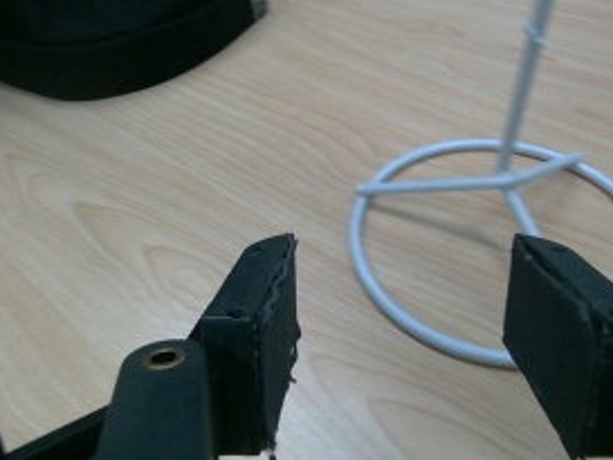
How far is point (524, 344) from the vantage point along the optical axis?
0.091 meters

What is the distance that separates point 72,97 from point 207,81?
86mm

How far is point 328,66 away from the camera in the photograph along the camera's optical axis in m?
0.340

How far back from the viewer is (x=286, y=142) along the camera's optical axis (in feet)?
0.920

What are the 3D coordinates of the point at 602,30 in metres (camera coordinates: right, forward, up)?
(0.222, 0.345, 0.150)

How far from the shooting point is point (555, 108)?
278 millimetres

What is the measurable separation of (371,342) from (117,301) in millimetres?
108

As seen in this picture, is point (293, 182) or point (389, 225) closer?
point (389, 225)

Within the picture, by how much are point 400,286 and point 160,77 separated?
23.3 cm

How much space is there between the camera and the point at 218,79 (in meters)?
0.340

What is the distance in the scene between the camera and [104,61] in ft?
1.057

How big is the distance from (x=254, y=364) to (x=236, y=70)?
307mm

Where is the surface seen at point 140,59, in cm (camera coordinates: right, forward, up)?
(-10.5, 32.8, 10.9)

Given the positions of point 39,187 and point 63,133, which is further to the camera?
point 63,133

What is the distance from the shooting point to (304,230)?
23.0cm

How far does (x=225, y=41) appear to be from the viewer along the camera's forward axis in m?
0.371

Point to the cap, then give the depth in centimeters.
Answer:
(97, 25), 32.1 centimeters

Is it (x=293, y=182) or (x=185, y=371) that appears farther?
(x=293, y=182)
